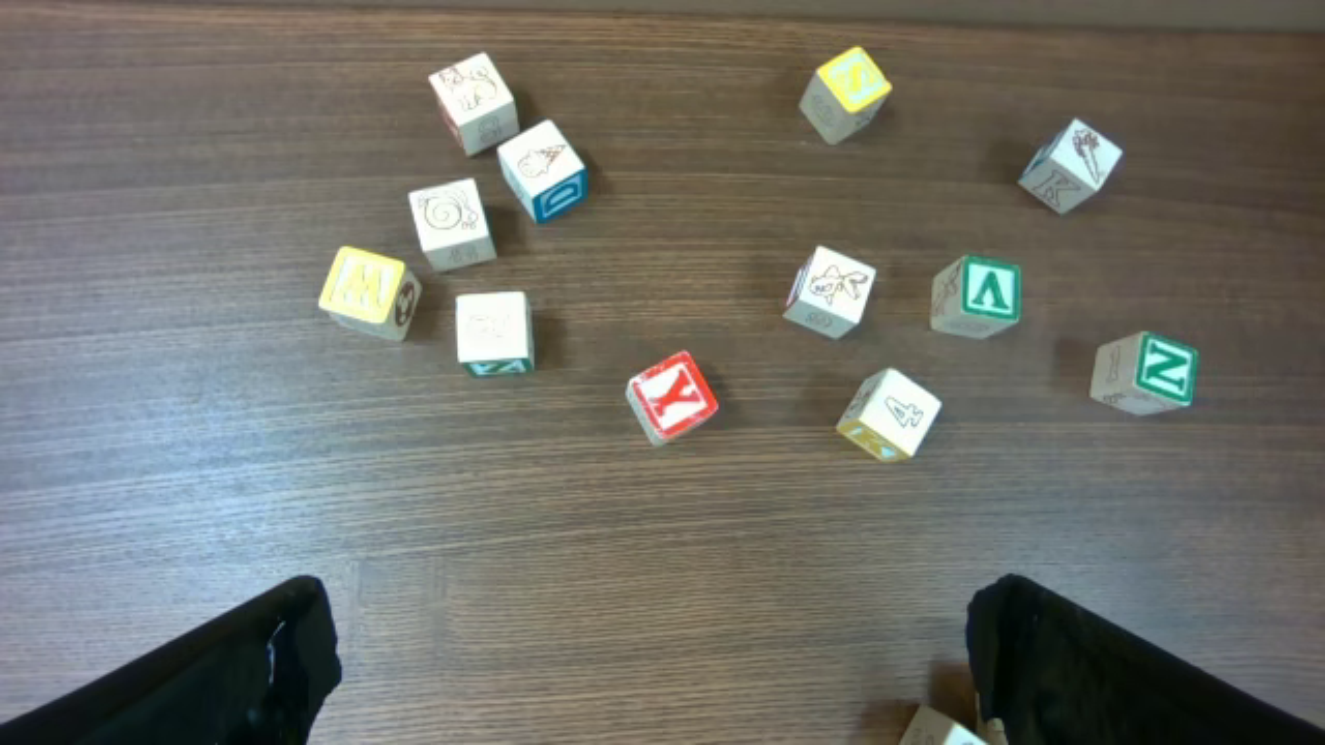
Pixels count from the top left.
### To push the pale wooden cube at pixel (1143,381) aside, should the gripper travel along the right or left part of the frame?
right

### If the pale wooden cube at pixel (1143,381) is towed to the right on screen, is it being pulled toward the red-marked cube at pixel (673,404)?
no

